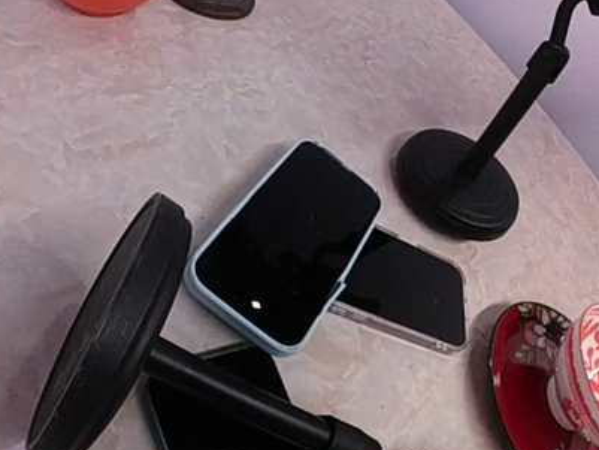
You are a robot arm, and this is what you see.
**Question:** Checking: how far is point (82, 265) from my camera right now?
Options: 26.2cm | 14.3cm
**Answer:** 26.2cm

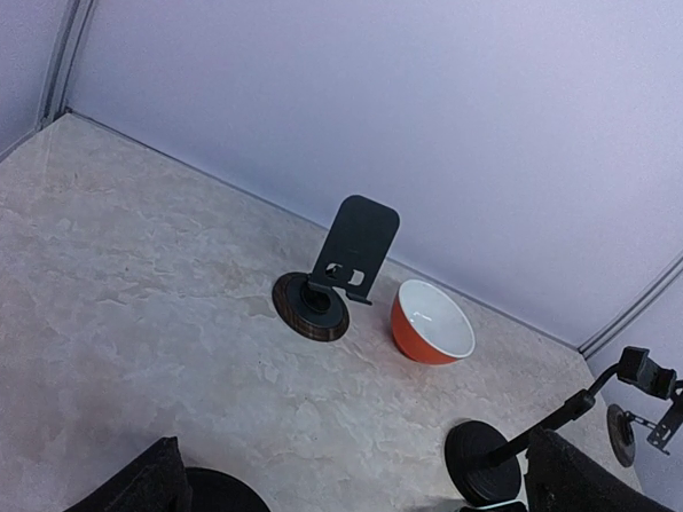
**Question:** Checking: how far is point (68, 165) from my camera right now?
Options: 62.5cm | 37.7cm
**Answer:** 37.7cm

